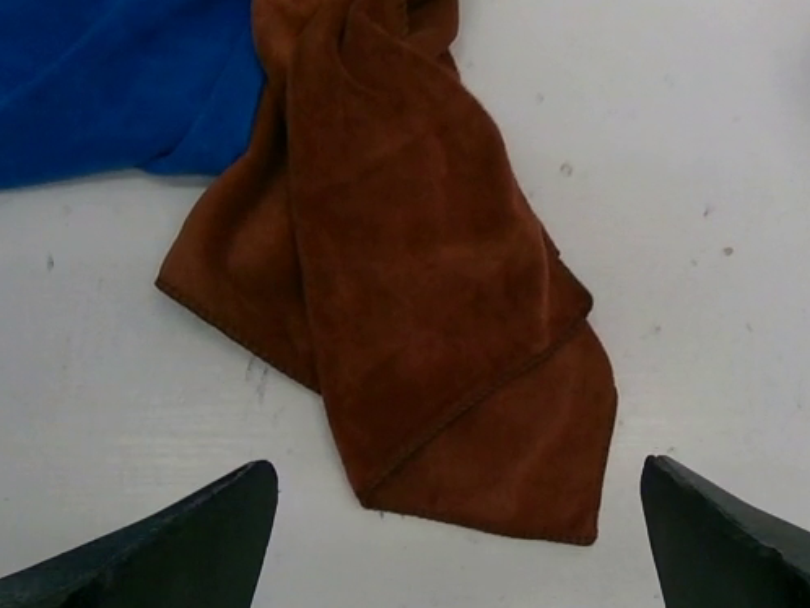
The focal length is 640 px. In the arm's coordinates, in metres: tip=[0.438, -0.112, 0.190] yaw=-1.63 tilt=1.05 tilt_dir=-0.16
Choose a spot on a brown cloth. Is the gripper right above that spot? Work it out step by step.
Brown cloth: pixel (374, 252)
Where the gripper would land: (412, 481)
Error right in the picture ~ -0.022 m
Error up in the picture ~ 0.105 m
Picture right, in the arm's axes = (cos(yaw), sin(yaw)) = (cos(-1.63), sin(-1.63)) = (-0.059, -0.998)
Picture up, in the arm's axes = (-sin(yaw), cos(yaw)) = (0.998, -0.059)
Move = error right * picture right + error up * picture up = -0.022 * (-0.059, -0.998) + 0.105 * (0.998, -0.059) = (0.106, 0.016) m
Goal = tip + move = (0.438, -0.112) + (0.106, 0.016) = (0.544, -0.096) m
Distance to move = sqrt(0.106**2 + 0.016**2) = 0.107 m
Lined up (within 0.02 m)? 0.107 >= 0.02, so no
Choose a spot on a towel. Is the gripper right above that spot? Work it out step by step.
Towel: pixel (106, 69)
Where the gripper would land: (412, 481)
Error right in the picture ~ -0.150 m
Error up in the picture ~ 0.189 m
Picture right, in the arm's axes = (cos(yaw), sin(yaw)) = (cos(-1.63), sin(-1.63)) = (-0.059, -0.998)
Picture up, in the arm's axes = (-sin(yaw), cos(yaw)) = (0.998, -0.059)
Move = error right * picture right + error up * picture up = -0.150 * (-0.059, -0.998) + 0.189 * (0.998, -0.059) = (0.197, 0.139) m
Goal = tip + move = (0.438, -0.112) + (0.197, 0.139) = (0.635, 0.027) m
Distance to move = sqrt(0.197**2 + 0.139**2) = 0.241 m
Lined up (within 0.02 m)? 0.241 >= 0.02, so no
